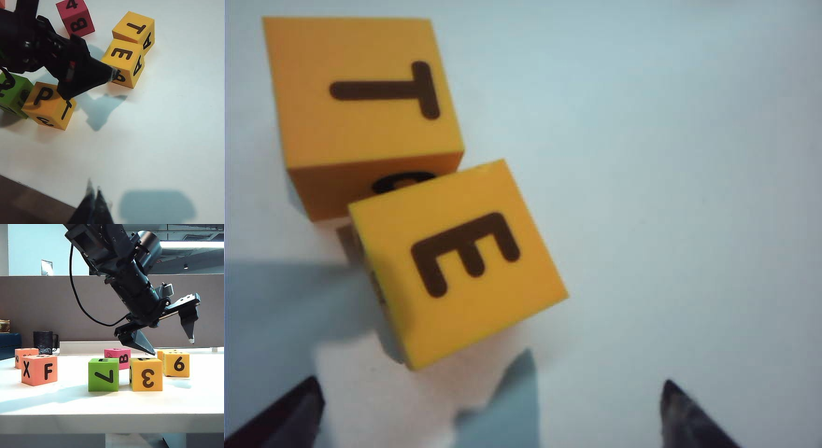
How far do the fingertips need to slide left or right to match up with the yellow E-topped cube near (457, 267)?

Left 1.2cm.

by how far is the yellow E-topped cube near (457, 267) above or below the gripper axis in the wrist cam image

Up 1.0cm.

